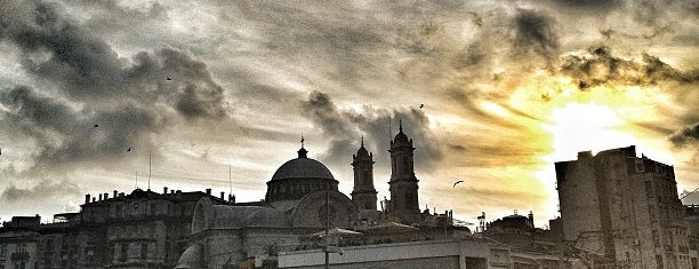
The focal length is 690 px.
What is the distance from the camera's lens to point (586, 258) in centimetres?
7962

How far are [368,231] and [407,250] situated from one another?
11.0 metres

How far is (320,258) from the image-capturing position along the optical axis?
197 feet

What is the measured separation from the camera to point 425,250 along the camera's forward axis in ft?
188

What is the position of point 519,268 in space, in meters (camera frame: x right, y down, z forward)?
(16.04, 12.64, 65.12)

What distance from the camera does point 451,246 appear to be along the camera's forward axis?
56344 mm

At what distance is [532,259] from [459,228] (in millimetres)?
8931

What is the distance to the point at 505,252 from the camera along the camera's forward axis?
62.5m

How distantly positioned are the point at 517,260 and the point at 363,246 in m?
16.1

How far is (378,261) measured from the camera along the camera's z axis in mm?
58375

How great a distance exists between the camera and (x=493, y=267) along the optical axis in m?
60.1

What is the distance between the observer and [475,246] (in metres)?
58.0

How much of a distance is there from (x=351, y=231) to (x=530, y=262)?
58.9 ft

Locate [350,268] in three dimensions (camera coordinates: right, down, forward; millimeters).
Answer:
(49, 11525, 59375)

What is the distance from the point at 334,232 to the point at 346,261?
5106 mm

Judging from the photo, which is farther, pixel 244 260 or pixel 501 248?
pixel 244 260

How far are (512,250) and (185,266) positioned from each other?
3640 centimetres

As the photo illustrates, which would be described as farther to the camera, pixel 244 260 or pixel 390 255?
pixel 244 260

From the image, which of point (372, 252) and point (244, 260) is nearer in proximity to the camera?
point (372, 252)

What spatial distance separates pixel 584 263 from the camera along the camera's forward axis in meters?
76.4

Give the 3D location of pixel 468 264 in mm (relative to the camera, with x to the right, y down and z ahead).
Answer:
(10045, 10958, 57938)
